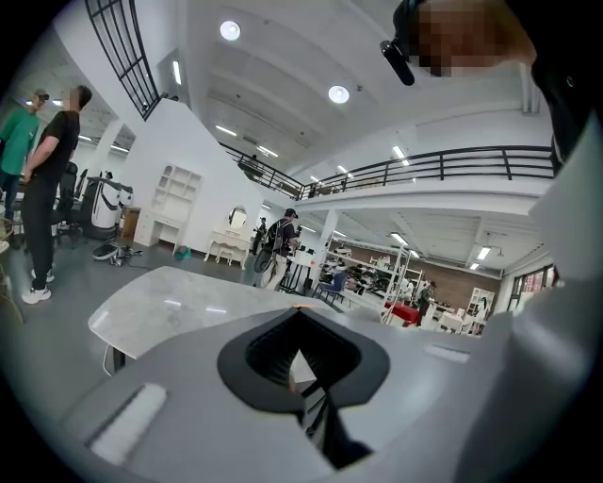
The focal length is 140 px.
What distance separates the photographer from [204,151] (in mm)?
2912

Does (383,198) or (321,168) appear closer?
(383,198)

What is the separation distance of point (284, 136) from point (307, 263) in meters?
6.741

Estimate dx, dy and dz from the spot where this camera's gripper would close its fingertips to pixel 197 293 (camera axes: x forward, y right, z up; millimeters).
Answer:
(485, -521, -220)

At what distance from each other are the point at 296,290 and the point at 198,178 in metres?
3.754

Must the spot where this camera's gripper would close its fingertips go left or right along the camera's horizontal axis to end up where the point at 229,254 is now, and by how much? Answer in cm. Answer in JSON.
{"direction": "left", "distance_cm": 189.8}

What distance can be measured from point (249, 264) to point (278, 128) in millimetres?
6459

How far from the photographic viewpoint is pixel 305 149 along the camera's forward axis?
694.6cm

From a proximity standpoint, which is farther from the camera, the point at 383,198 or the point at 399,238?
the point at 399,238

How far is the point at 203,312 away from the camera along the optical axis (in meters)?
0.483

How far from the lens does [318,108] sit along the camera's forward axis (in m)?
4.494

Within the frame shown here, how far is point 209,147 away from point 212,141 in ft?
0.611

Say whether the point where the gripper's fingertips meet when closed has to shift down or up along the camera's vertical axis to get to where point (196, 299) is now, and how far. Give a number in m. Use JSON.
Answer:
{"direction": "down", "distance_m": 0.229}

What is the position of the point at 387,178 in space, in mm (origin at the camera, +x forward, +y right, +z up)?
(3284, 2337, 1614)

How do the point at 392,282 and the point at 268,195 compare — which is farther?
the point at 268,195

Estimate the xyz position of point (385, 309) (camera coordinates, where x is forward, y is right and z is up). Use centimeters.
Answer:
(248.8, 175.8, -145.6)

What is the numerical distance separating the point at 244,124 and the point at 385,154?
23.232 ft

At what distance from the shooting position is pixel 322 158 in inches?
252.03

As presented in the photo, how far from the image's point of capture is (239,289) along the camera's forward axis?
853mm

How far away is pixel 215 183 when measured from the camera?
325.2 centimetres

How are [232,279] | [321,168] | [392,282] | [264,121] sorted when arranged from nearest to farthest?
[392,282], [232,279], [264,121], [321,168]

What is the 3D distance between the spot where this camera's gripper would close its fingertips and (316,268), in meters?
3.773

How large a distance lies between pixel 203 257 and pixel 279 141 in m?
6.877

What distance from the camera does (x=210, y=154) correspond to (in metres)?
3.014

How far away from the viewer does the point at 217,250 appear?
11.319 feet

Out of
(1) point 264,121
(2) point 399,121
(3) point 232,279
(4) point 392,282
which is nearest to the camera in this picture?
(4) point 392,282

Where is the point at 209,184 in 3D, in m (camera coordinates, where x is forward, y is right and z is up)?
(3.166, -2.325, 1.407)
